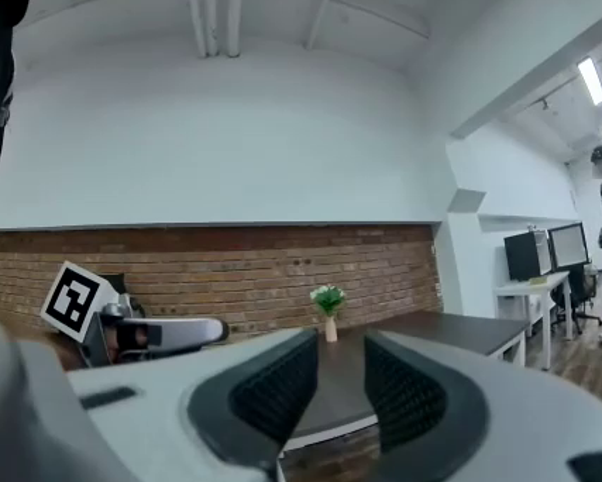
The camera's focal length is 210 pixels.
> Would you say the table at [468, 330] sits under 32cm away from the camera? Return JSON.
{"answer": false}
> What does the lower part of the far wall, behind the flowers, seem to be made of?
It seems to be made of bricks.
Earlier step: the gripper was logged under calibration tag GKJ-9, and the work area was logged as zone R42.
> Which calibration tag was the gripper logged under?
The gripper was logged under calibration tag GKJ-9.
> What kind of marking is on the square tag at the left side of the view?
The tag has a black and white blocky pattern, like a fiducial marker.
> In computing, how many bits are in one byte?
Eight bits
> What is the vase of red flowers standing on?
The flowers are white with green leaves, not red, and their vase is standing on a dark tabletop.
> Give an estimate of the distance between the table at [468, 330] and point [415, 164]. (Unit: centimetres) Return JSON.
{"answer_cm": 129}
